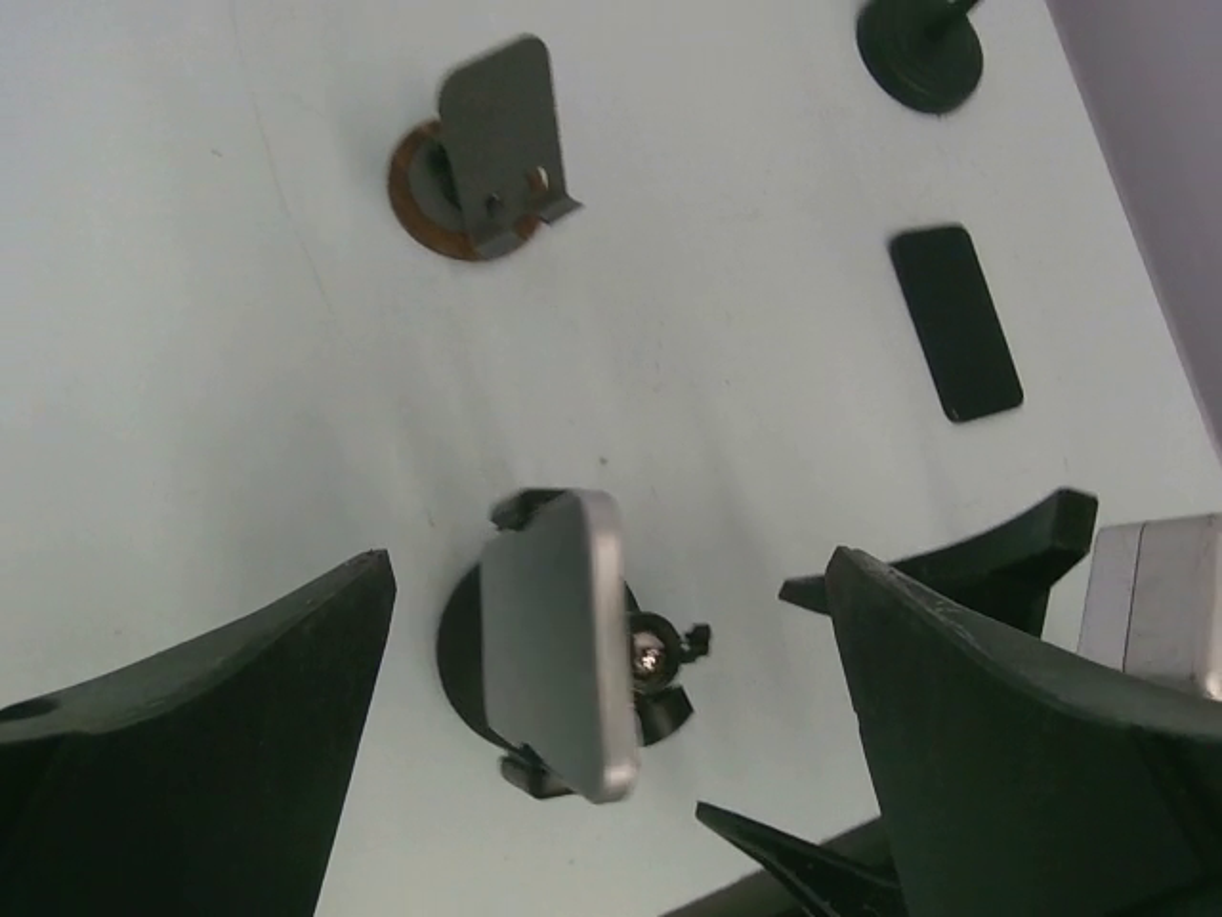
The black phone @ [955, 321], when compared with the wooden disc @ [411, 199] in the photo, sits on the right.
the depth move for the grey flat slab @ [554, 640] to reach the black phone @ [955, 321], relative to the camera, is farther
In image terms, the vertical direction the wooden disc @ [411, 199] must move to reach the grey flat slab @ [554, 640] is down.
The black phone @ [955, 321], compared to the grey flat slab @ [554, 640], appears on the right side in the image.
The vertical direction in the picture that takes the grey flat slab @ [554, 640] to the black phone @ [955, 321] is up.
With the wooden disc @ [411, 199] as reference, camera depth of the grey flat slab @ [554, 640]: closer.
